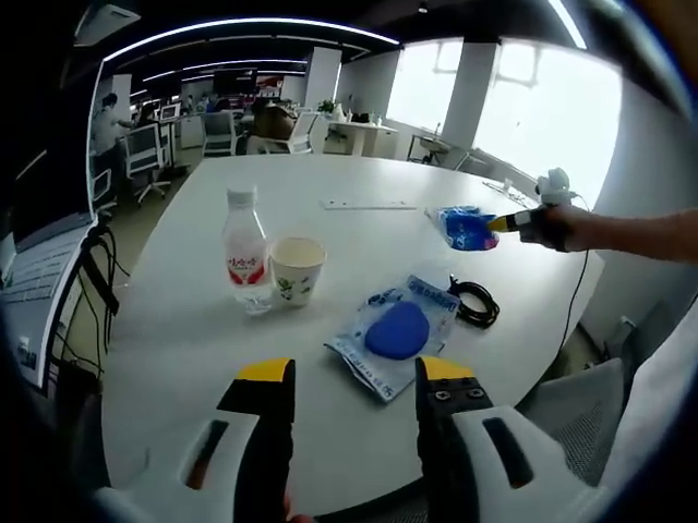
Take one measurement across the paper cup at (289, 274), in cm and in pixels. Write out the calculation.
Actual size ~ 9.0 cm
Edge pixels: (281, 298), (304, 238)
Apparent size = sqrt((304 - 281)**2 + (298 - 238)**2) = 64 px
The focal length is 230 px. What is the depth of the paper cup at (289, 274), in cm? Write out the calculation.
Depth = focal length * actual size / apparent size = 230 * 9.0 / 64 = 32.3 cm
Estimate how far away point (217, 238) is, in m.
0.409
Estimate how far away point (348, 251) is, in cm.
44.9
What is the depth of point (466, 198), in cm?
92.2
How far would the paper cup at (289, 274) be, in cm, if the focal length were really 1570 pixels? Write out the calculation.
Depth = focal length * actual size / apparent size = 1570 * 9.0 / 64 = 220.8 cm
